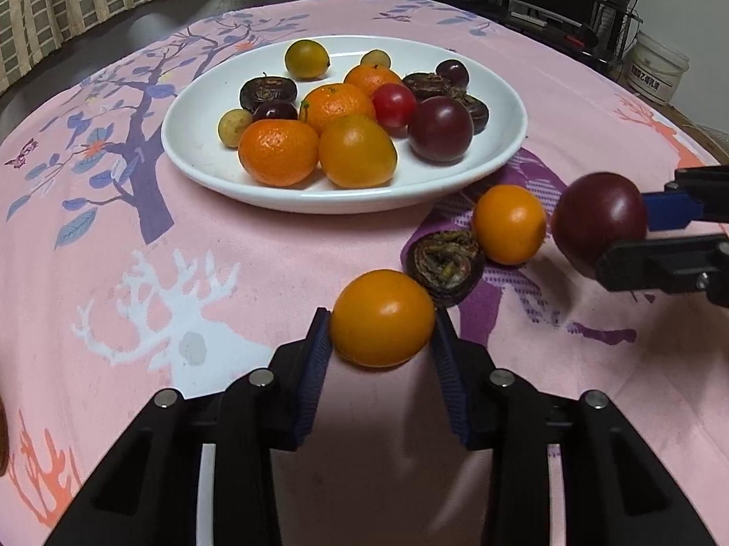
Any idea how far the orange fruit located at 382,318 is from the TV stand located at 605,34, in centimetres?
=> 148.7
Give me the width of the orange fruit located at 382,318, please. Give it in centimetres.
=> 3.6
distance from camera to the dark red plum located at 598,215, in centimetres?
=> 9.1
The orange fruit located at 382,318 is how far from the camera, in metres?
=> 0.102
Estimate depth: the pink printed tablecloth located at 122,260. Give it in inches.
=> 5.5
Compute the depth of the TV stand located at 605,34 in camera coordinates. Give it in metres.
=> 0.884
